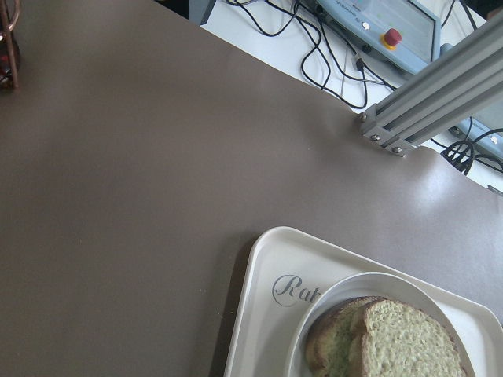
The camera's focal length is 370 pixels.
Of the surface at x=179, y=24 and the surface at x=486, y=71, the surface at x=486, y=71 is higher.
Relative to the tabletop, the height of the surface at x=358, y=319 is 0.035 meters.
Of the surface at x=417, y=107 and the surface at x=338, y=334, the surface at x=338, y=334 is lower.
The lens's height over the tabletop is 0.267 meters.
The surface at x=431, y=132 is 0.053 meters above the tabletop.
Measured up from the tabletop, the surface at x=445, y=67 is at 0.114 meters.
